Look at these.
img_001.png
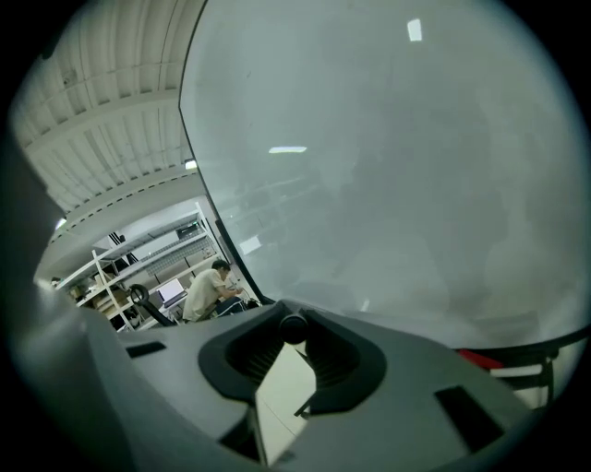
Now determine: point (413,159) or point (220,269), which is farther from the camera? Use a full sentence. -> Of point (413,159) and point (220,269), the one sitting further away is point (220,269).
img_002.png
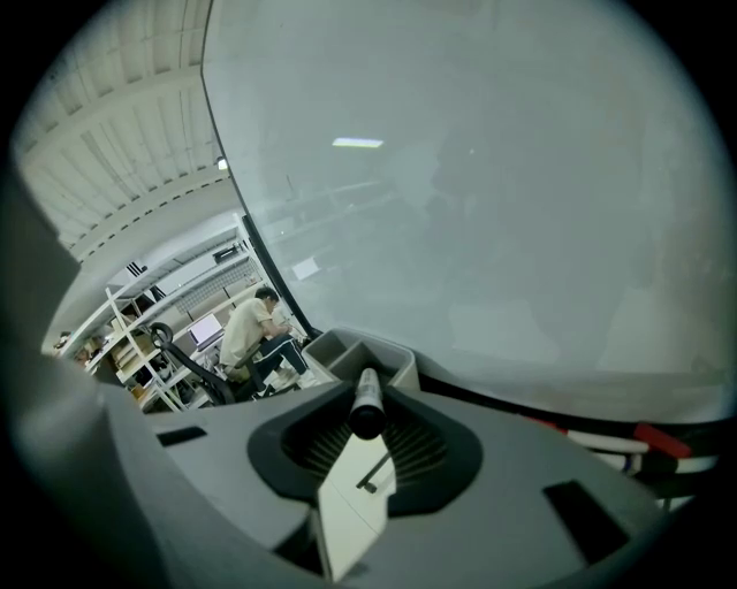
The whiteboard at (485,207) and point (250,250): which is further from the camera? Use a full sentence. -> When the whiteboard at (485,207) and point (250,250) are compared by camera distance, the farther is point (250,250).
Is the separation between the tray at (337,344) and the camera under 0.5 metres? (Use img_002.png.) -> Yes.
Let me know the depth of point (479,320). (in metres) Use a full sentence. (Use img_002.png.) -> From the lens, point (479,320) is about 0.095 metres away.
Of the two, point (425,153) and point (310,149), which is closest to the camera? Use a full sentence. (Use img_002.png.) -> Between point (425,153) and point (310,149), the one closer to the camera is point (425,153).
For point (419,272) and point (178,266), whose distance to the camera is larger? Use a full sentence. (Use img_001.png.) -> Between point (419,272) and point (178,266), the object deeper in the scene is point (178,266).
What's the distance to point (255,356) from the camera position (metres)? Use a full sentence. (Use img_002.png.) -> Along the camera's viewing axis, point (255,356) is 1.144 metres out.
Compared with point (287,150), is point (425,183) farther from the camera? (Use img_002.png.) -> No.
